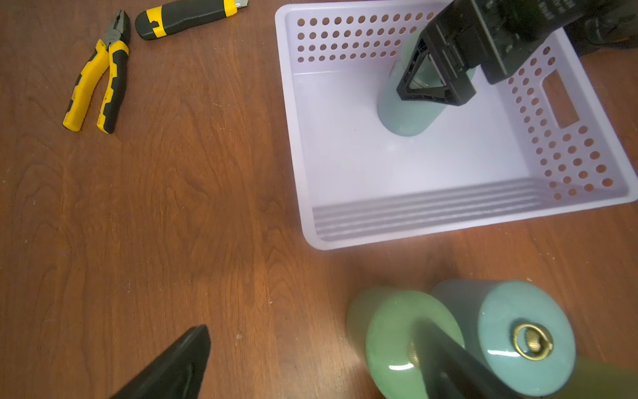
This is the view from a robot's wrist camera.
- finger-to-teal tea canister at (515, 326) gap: 18.0 cm
